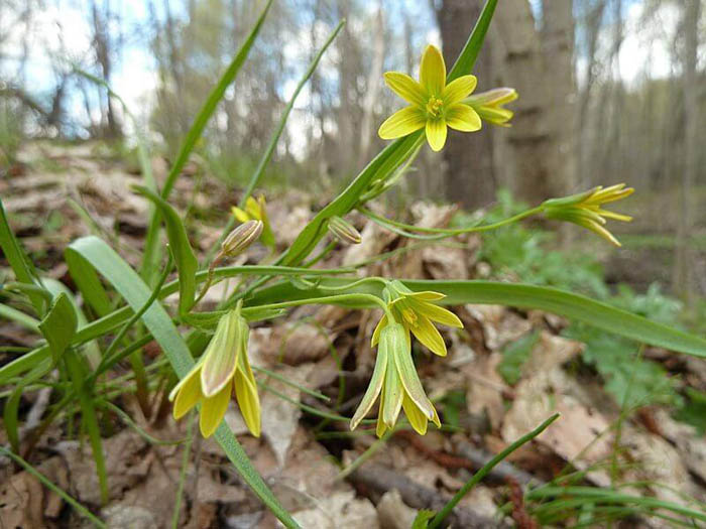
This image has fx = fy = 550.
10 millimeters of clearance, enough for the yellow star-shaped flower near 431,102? no
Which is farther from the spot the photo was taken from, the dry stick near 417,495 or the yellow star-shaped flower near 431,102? the dry stick
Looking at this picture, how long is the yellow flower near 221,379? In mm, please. 23 millimeters
